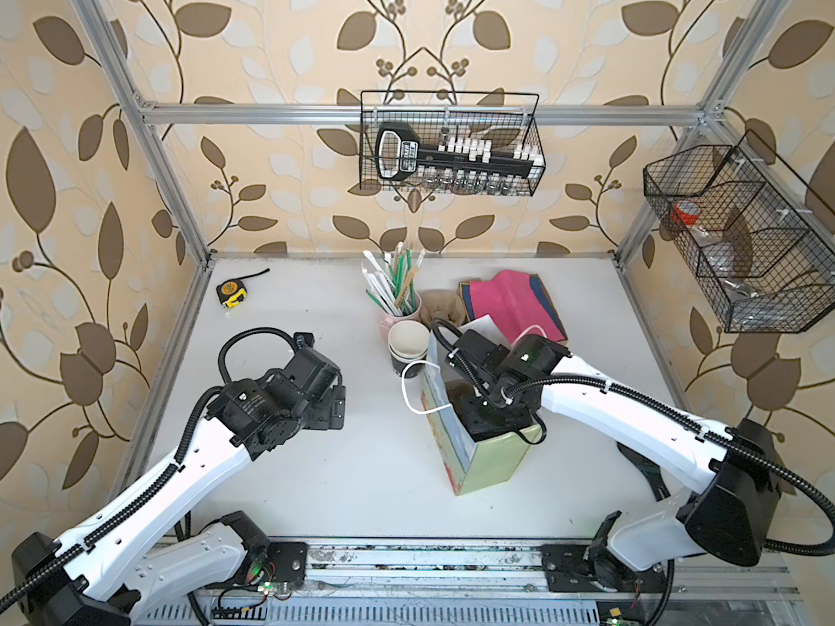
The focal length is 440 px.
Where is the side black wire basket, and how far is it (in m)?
(733, 223), 0.825 m
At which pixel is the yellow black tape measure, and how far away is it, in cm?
(232, 293), 111.0 cm
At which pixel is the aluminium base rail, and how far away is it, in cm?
(362, 583), 74.3 cm
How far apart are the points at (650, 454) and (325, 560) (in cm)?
56.5
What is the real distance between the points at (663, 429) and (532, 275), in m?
0.68
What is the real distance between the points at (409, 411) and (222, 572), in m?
0.34
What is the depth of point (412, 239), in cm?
122.5
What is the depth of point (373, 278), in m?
0.90
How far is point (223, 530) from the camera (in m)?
0.64
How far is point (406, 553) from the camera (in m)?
0.77
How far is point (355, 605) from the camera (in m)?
0.72
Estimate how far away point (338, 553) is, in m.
0.77
